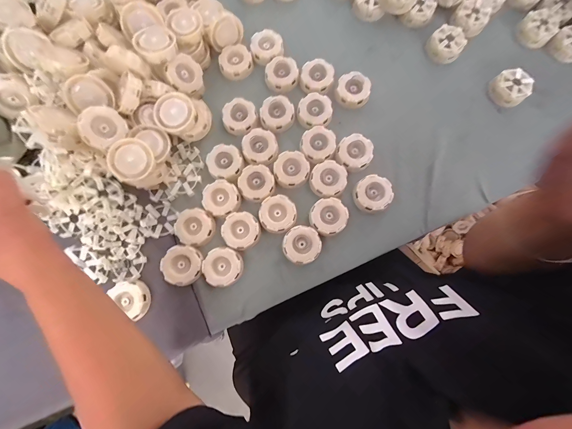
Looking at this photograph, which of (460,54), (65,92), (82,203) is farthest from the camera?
(460,54)

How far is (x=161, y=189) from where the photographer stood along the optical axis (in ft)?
1.472

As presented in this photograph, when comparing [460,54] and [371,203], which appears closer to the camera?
[371,203]

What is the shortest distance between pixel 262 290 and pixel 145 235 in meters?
0.213

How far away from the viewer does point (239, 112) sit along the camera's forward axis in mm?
460

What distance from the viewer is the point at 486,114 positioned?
1.528ft

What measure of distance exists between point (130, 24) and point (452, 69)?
561mm

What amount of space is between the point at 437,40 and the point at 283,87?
28.9 cm

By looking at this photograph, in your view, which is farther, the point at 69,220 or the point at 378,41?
the point at 378,41

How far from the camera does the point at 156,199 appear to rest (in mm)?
441

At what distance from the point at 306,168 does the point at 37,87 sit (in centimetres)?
42.3

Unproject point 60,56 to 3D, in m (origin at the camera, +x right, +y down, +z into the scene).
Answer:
(-0.358, -0.252, 0.410)

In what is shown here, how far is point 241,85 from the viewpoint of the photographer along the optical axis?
50.7 centimetres

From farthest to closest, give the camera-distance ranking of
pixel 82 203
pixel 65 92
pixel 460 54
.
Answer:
pixel 460 54
pixel 82 203
pixel 65 92

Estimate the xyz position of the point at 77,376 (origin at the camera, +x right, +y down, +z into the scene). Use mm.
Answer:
(-209, 163, 259)

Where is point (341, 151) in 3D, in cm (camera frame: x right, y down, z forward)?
(9.5, -10.8, 44.2)

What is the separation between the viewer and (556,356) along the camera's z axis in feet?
0.735

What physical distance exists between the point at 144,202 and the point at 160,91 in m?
0.184

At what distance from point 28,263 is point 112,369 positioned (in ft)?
0.444

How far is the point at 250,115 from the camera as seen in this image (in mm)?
455

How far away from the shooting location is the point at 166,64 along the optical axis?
0.416 meters

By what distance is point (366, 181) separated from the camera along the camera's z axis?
1.409ft

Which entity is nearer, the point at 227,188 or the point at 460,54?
the point at 227,188
